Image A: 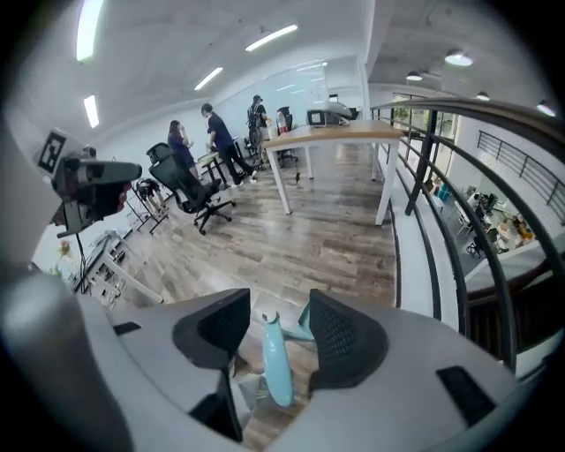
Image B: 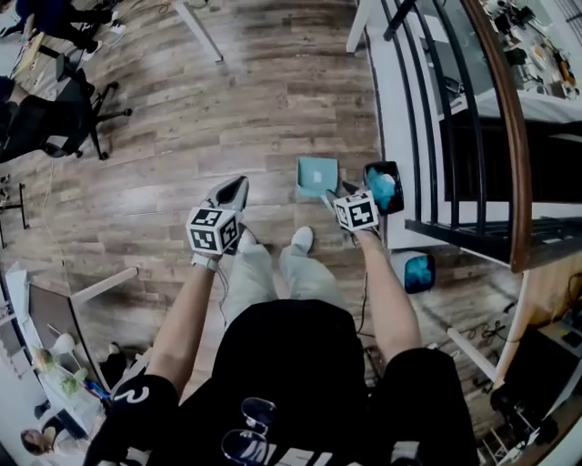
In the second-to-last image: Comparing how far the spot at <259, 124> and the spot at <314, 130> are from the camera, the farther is the spot at <259, 124>.
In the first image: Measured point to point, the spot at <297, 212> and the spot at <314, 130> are eighty-five centimetres apart.
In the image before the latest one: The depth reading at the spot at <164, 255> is one hundred fifty-five centimetres.
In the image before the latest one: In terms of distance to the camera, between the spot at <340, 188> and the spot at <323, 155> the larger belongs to the spot at <323, 155>.
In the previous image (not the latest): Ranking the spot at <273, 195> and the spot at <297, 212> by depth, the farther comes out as the spot at <273, 195>.
